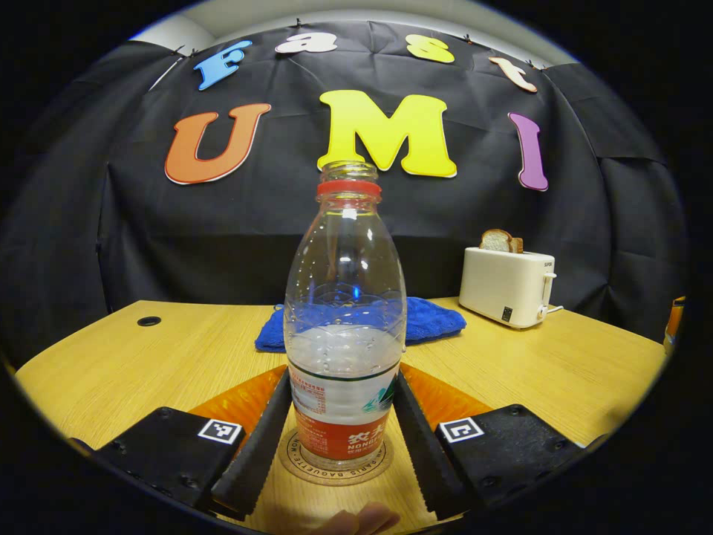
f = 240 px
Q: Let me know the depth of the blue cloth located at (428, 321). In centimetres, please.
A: 34.9 centimetres
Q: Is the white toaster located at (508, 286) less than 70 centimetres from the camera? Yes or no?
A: yes
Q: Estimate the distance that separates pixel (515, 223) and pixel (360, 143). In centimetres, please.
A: 46.4 centimetres
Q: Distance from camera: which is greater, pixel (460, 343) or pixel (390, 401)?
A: pixel (460, 343)
